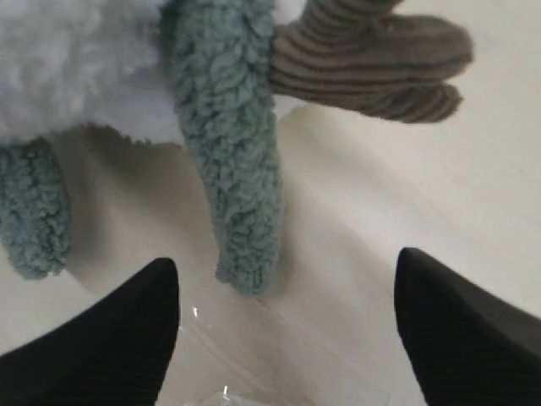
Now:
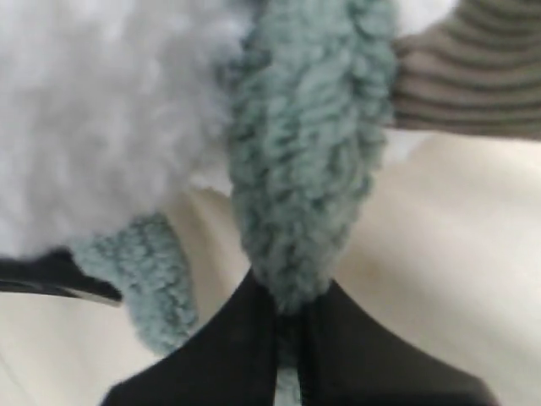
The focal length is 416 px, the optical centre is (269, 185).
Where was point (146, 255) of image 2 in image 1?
[31, 185]
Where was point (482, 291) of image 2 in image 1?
[322, 238]
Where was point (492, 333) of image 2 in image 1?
[325, 269]
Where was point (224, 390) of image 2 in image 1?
on the gripper
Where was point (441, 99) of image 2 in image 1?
[293, 74]
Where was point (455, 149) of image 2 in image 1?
[316, 126]
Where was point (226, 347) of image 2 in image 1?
on the gripper
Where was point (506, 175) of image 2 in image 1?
[349, 151]
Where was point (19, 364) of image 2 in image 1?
out of view
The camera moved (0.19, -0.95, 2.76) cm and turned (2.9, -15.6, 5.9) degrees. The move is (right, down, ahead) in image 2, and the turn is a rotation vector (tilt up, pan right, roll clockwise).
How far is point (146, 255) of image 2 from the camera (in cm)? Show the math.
In image 1: (31, 185)
Lens distortion: small
Corrected for the turn = (31, 185) rotated by (-2.9, 15.6, -5.9) degrees = (166, 222)
Shift in y = 222 - 255 = -33 px
Pixels from centre = 222 - 185 = 37 px
Depth = (focal length * move down - pixels from centre * move ahead) / shift = (416 * (-0.95) - 37 * 2.76) / (-33) = (-395.2 - 102.12) / (-33) = -497.32 / (-33) = 15.1 cm
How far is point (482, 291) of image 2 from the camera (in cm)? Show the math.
In image 1: (322, 238)
Lens distortion: small
Corrected for the turn = (322, 238) rotated by (-2.9, 15.6, -5.9) degrees = (452, 252)
Shift in y = 252 - 291 = -39 px
Pixels from centre = 252 - 185 = 67 px
Depth = (focal length * move down - pixels from centre * move ahead) / shift = (416 * (-0.95) - 67 * 2.76) / (-39) = (-395.2 - 184.92) / (-39) = -580.12 / (-39) = 14.9 cm
